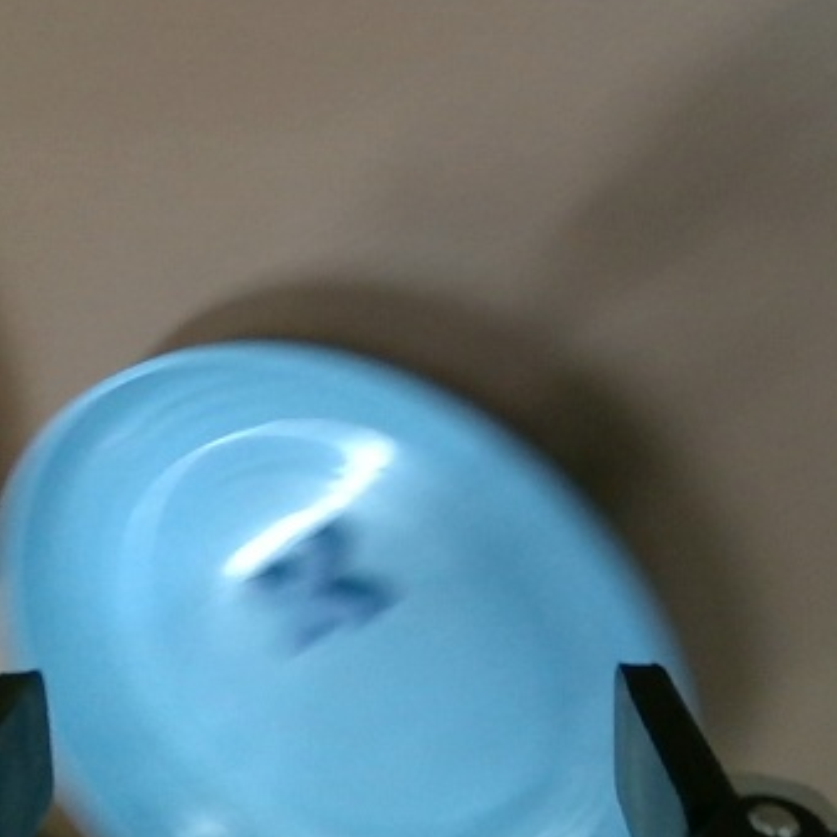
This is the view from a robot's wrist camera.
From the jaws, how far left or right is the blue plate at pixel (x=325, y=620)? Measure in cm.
left by 0.9
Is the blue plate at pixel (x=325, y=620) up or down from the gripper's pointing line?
down
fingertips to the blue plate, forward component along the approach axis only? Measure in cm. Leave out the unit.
10.0
